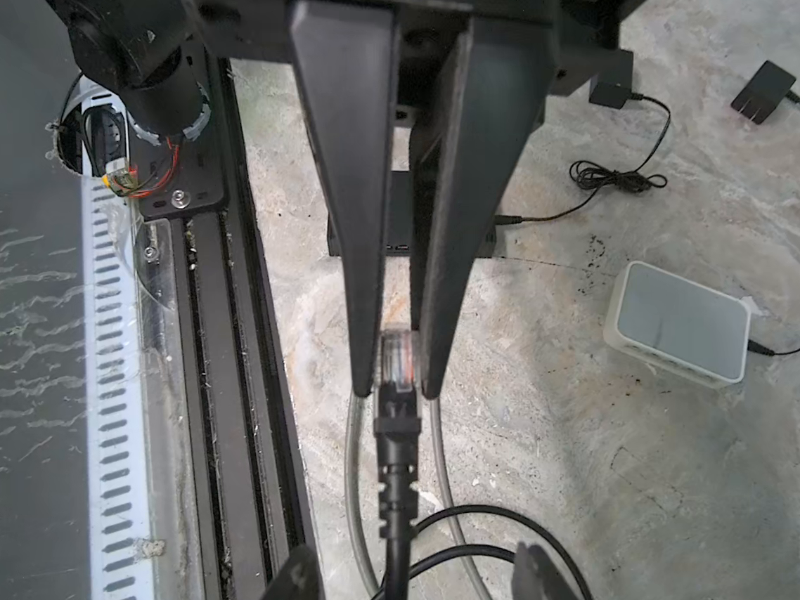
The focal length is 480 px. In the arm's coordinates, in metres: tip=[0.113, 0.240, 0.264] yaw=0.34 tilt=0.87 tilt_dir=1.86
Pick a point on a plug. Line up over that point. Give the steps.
Plug: at (397, 360)
Spot straight below the gripper: (407, 566)
Gap right in the image ≈ -0.003 m
Gap up in the image ≈ 0.042 m
Image right, in the arm's axes = (cos(yaw), sin(yaw)) = (cos(0.34), sin(0.34)) = (0.943, 0.333)
Image up, in the arm's axes = (-sin(yaw), cos(yaw)) = (-0.333, 0.943)
Move = gap right · image right + gap up · image up = -0.003 · (0.943, 0.333) + 0.042 · (-0.333, 0.943) = (-0.017, 0.039) m
Target = tip + move = (0.113, 0.240) + (-0.017, 0.039) = (0.096, 0.279) m
Length of the move = √((-0.017)² + 0.039²) = 0.043 m
Lined up before moving (within 0.02 m)? 0.043 ≥ 0.02, so no
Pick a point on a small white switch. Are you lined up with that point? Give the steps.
Small white switch: at (677, 323)
Spot straight below the gripper: (407, 566)
Gap right in the image ≈ 0.227 m
Gap up in the image ≈ 0.141 m
Image right, in the arm's axes = (cos(yaw), sin(yaw)) = (cos(0.34), sin(0.34)) = (0.943, 0.333)
Image up, in the arm's axes = (-sin(yaw), cos(yaw)) = (-0.333, 0.943)
Move = gap right · image right + gap up · image up = 0.227 · (0.943, 0.333) + 0.141 · (-0.333, 0.943) = (0.167, 0.209) m
Target = tip + move = (0.113, 0.240) + (0.167, 0.209) = (0.280, 0.449) m
Length of the move = √(0.167² + 0.209²) = 0.268 m
Lined up (within 0.02 m)? 0.268 ≥ 0.02, so no
